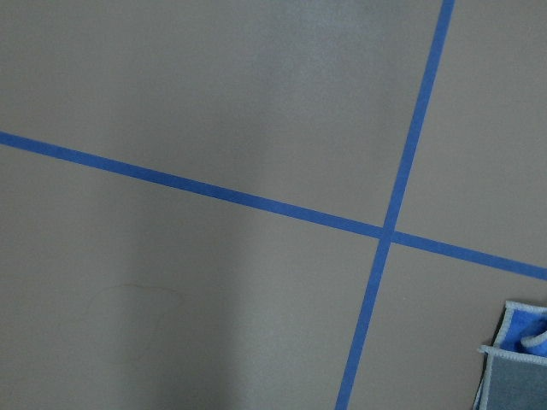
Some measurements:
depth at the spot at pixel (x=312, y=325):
32 cm
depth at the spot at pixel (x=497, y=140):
31 cm
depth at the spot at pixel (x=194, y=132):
31 cm
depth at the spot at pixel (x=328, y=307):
32 cm
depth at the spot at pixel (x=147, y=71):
31 cm
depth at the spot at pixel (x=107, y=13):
31 cm
